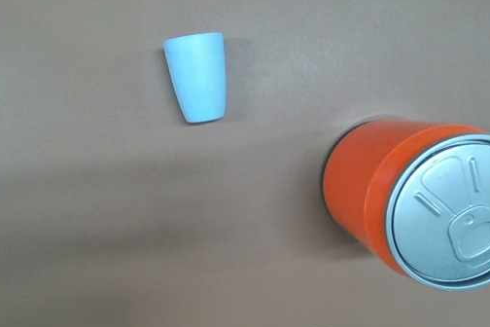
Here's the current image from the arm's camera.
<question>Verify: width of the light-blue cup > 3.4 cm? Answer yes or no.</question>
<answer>yes</answer>
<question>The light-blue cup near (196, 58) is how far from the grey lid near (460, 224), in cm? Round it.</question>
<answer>~35 cm</answer>
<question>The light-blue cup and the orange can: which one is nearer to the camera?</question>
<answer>the orange can</answer>
